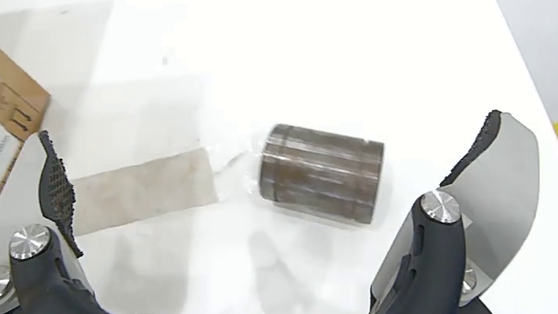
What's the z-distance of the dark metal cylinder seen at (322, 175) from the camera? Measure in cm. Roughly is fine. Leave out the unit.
22
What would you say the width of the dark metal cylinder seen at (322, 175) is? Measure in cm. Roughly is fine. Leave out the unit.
7
